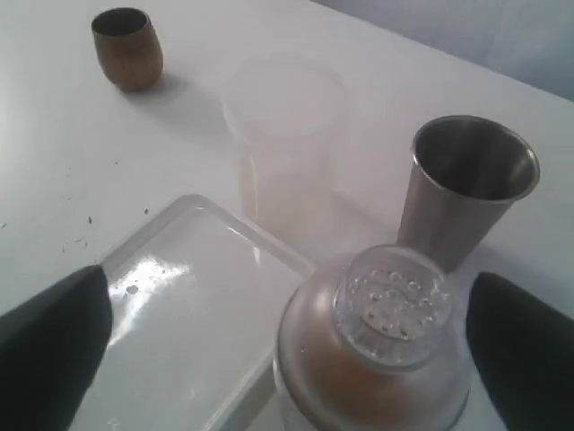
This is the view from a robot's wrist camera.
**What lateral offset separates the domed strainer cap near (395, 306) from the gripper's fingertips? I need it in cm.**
right 4.1 cm

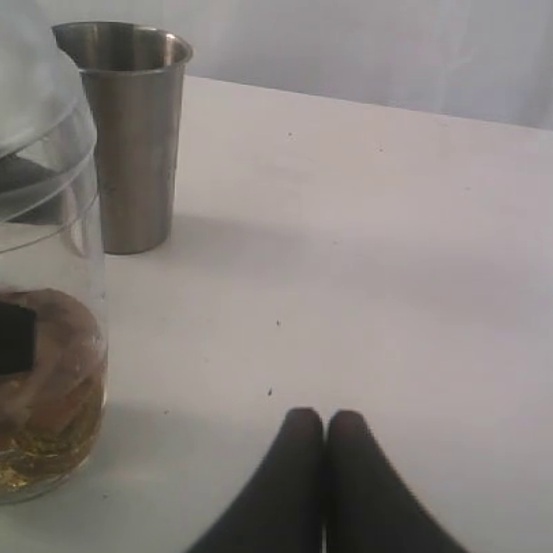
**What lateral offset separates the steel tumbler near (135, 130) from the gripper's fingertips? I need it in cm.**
left 10.1 cm

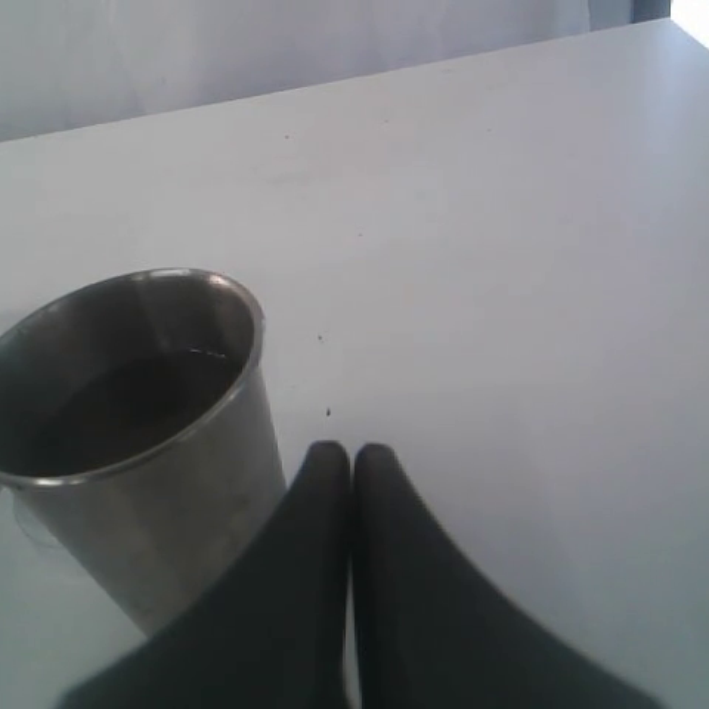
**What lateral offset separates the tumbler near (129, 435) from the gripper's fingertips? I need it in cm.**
left 7.3 cm

